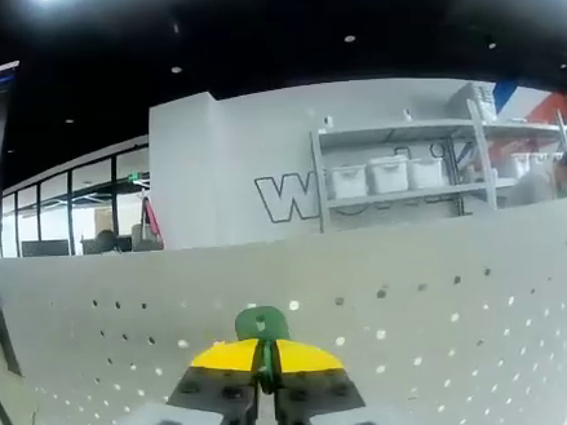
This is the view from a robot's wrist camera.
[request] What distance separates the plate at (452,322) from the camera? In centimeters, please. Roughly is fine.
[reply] 14 centimetres.
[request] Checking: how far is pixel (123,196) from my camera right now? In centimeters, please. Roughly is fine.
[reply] About 349 centimetres from the camera.
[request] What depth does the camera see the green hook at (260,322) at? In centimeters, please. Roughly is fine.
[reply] Maybe 12 centimetres.
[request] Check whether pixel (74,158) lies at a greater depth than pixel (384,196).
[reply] yes
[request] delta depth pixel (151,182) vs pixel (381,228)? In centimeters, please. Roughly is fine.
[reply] That's about 249 centimetres.
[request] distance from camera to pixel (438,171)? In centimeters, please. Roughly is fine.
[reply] Roughly 194 centimetres from the viewpoint.
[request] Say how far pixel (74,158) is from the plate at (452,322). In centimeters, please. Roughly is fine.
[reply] It comes to 498 centimetres.
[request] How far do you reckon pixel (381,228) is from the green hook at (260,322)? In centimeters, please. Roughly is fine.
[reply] Roughly 8 centimetres.
